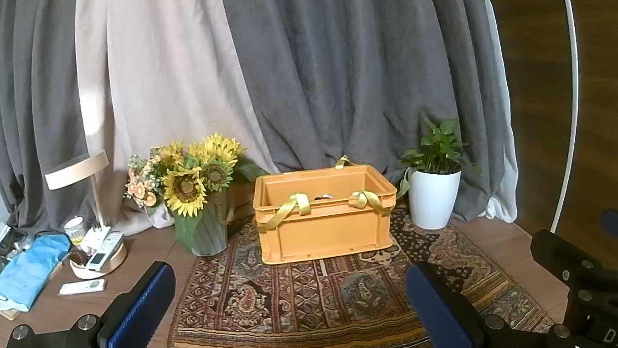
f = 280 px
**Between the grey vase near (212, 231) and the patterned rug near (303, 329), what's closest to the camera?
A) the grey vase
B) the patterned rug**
B

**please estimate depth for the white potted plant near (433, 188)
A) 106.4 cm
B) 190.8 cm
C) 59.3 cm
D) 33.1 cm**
C

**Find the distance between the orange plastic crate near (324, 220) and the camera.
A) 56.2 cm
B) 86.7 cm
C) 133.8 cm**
A

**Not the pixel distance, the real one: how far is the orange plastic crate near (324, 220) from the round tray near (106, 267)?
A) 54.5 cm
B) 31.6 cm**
A

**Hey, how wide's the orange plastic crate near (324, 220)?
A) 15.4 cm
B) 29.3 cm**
B

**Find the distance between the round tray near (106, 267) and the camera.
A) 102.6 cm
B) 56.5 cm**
B

